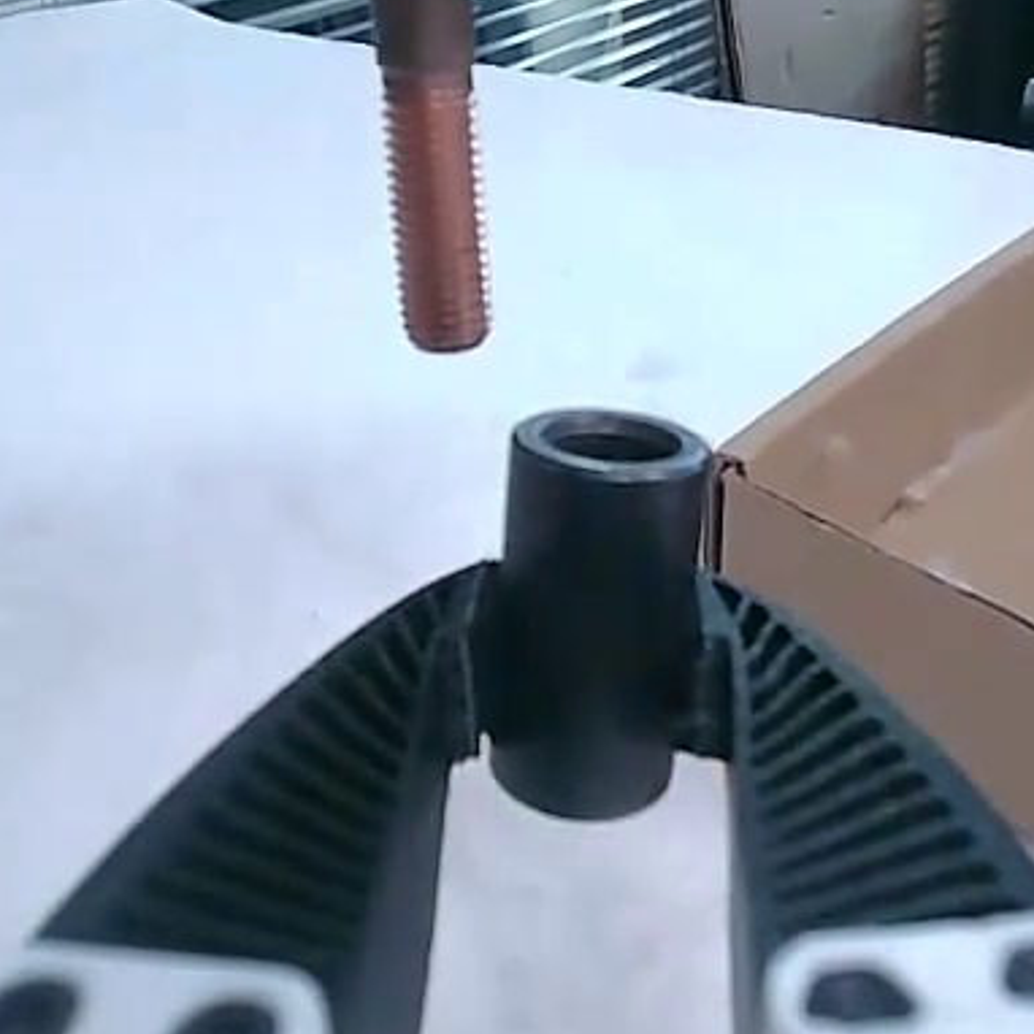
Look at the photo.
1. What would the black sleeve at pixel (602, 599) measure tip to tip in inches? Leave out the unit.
1.6
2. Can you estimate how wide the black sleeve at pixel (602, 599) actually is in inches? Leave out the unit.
0.9
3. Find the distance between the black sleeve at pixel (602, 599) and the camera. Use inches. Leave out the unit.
4.6
